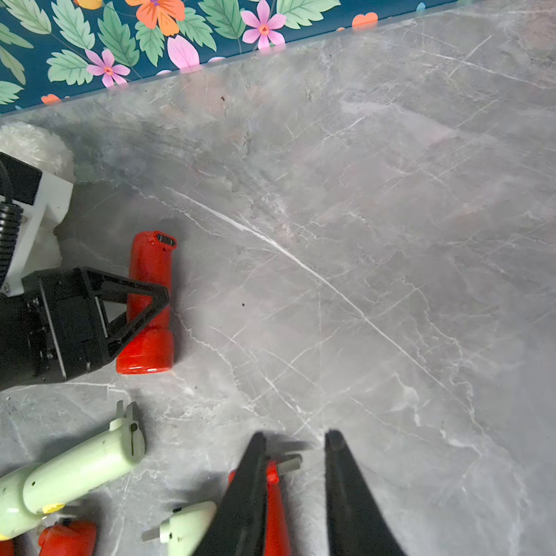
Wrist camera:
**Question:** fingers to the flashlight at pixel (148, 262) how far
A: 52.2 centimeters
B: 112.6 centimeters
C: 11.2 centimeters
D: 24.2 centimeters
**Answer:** D

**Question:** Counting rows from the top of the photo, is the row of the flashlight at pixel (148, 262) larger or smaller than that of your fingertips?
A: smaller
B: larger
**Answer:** A

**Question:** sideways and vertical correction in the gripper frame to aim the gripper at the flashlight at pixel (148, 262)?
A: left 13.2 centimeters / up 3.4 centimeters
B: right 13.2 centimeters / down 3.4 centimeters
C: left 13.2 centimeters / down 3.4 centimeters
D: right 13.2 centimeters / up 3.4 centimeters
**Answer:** C

